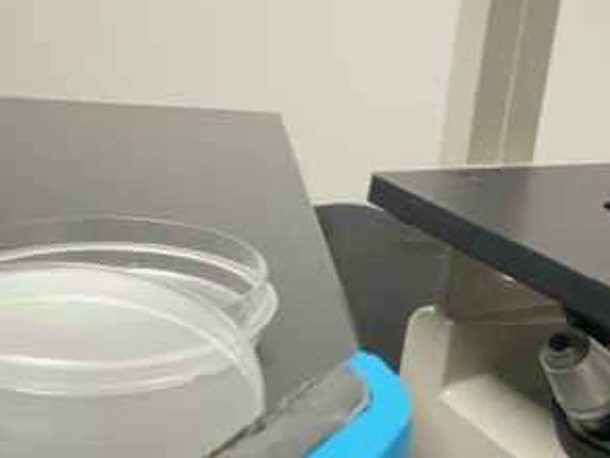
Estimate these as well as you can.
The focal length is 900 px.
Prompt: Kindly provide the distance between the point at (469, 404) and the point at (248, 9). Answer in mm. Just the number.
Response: 725

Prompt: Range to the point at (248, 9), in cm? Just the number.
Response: 100.6

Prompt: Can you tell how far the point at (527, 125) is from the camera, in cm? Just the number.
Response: 42.3

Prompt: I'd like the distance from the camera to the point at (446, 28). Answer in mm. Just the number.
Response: 1014

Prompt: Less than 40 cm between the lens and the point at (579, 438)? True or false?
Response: true

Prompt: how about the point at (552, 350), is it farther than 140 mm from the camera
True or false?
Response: true

